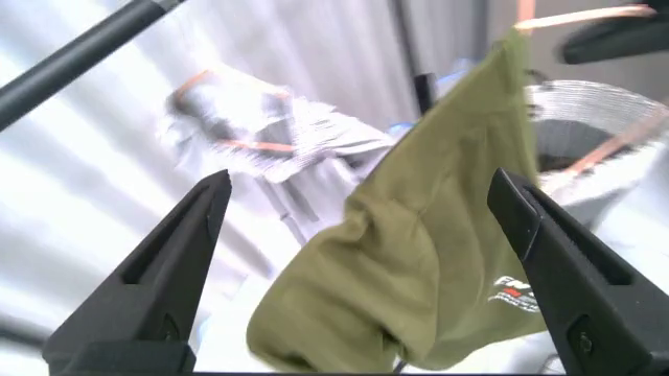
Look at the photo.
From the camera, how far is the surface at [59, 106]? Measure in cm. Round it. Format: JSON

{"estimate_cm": 80}

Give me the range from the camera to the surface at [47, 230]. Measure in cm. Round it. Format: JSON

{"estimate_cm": 89}

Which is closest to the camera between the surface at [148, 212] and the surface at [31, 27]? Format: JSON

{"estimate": "surface at [31, 27]"}

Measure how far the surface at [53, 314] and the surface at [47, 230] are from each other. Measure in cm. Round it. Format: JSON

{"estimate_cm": 26}

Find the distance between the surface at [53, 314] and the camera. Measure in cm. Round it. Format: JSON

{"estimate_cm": 96}

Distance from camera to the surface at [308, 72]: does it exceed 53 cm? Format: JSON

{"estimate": true}

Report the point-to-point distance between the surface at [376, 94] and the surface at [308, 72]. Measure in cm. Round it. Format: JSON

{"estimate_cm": 42}

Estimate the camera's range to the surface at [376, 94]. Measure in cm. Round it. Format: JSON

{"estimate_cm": 152}

